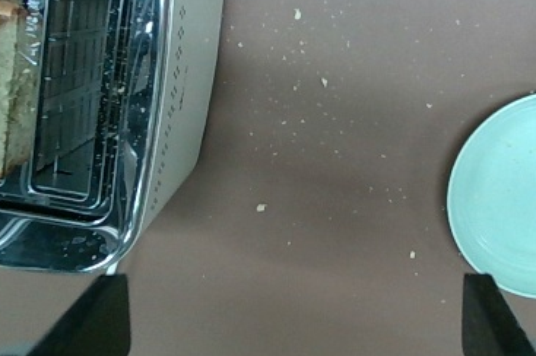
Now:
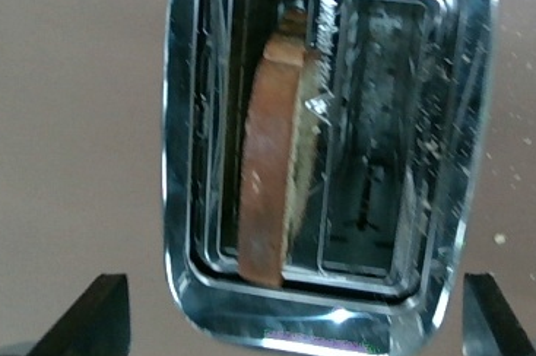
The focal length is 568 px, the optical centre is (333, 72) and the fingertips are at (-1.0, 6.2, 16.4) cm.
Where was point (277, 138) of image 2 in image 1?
out of view
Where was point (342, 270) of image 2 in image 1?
[51, 192]
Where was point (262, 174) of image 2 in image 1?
out of view
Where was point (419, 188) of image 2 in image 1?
[110, 124]
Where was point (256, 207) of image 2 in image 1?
out of view
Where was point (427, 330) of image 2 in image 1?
[118, 245]
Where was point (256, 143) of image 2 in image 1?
out of view
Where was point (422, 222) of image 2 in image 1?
[112, 151]
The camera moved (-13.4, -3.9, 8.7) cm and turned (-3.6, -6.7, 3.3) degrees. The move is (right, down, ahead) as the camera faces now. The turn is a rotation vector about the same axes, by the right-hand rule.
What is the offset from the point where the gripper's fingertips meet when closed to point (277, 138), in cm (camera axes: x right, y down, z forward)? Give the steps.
Same point in image 1: out of view, so can't triangulate
Depth ≈ 22.1 cm
Right of the camera = (x − centre x) × depth ÷ focal length = (277 − 333) × 22.1 ÷ 568 = -2.2 cm
Down from the camera = (y − centre y) × depth ÷ focal length = (138 − 72) × 22.1 ÷ 568 = 2.6 cm
Offset = (right, down, depth) − fingertips = (-2.2, 2.6, 22.1) − (-1.0, 6.2, 16.4) = (-1.2, -3.6, 5.7) cm
Between the fingers? no
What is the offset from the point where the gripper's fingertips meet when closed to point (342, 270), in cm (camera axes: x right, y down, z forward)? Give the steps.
Same point in image 1: (51, 192)
Lens distortion: small
Without the rotation = (51, 192) rotated by (3.6, 6.7, -3.3) degrees = (138, 164)
Parallax in x = 138 − 342 = -204 px
Pixels from centre = 138 − 333 = -195 px
Depth = (focal length × move right − pixels from centre × move ahead) ÷ parallax = (568 × (-13.4) − (-195) × 8.7) ÷ (-204) = (-7611.2 − (-1696.5)) ÷ (-204) = -5914.7 ÷ (-204) = 29.0 cm
Right of the camera = (x − centre x) × depth ÷ focal length = (342 − 333) × 29.0 ÷ 568 = 0.5 cm
Down from the camera = (y − centre y) × depth ÷ focal length = (270 − 72) × 29.0 ÷ 568 = 10.1 cm
Offset = (right, down, depth) − fingertips = (0.5, 10.1, 29.0) − (-1.0, 6.2, 16.4) = (1.5, 3.9, 12.6) cm
Between the fingers? no
